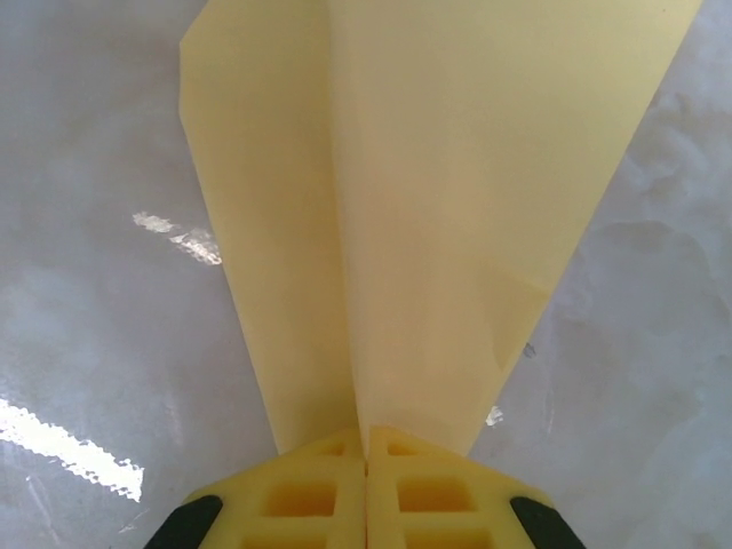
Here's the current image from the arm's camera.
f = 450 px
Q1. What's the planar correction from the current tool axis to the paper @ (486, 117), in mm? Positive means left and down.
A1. (-27, -61)

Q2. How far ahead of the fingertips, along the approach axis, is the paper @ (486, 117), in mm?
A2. 39

